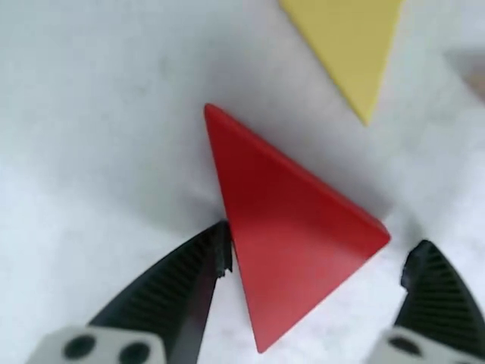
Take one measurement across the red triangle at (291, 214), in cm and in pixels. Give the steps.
Actual span ≈ 4.5 cm
Edges: (230, 229), (351, 201)
Apparent span = √((351 - 230)² + (229 - 201)²) = 124 px
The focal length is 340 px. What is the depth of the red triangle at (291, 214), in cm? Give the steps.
Distance from the camera = focal length · actual span / apparent span = 340 · 4.5 / 124 = 12.3 cm
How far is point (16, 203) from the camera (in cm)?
13.8
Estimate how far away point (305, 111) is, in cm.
11.5
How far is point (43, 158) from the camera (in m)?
0.128
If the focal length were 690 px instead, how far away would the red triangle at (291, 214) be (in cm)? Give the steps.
Distance from the camera = focal length · actual span / apparent span = 690 · 4.5 / 124 = 25.0 cm
